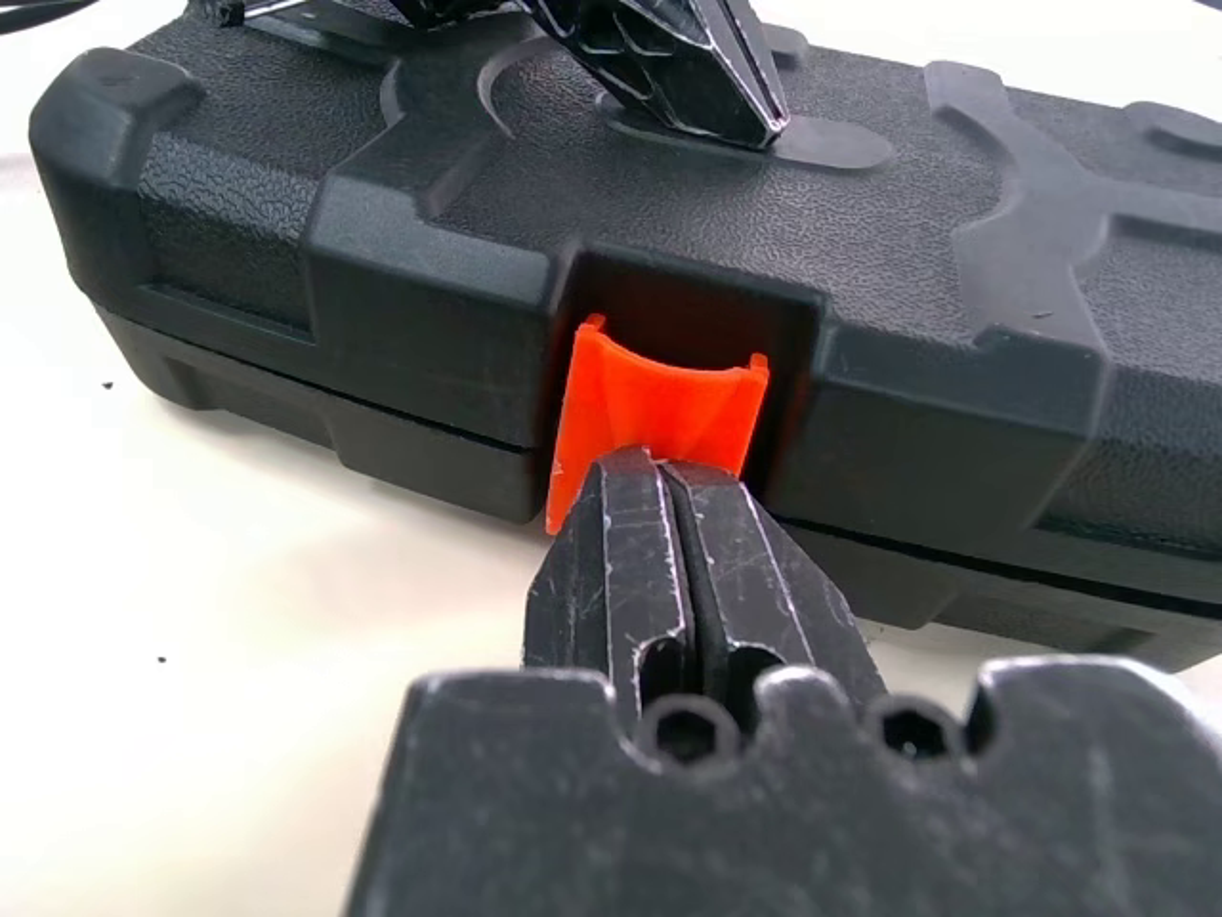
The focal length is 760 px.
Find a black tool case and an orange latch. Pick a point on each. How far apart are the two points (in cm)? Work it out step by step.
Black tool case: pixel (346, 228), depth ≈ 10.7 cm
Orange latch: pixel (625, 400), depth ≈ 10.1 cm
Difference across the image ≈ 4.7 cm
Depth difference = 10.7 - 10.1 = 0.6 cm
Total distance = √(difference across the image² + depth difference²) = √(4.7² + 0.6²) = 4.7 cm
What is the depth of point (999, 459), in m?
0.098
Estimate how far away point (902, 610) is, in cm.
12.7
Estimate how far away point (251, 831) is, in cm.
11.1
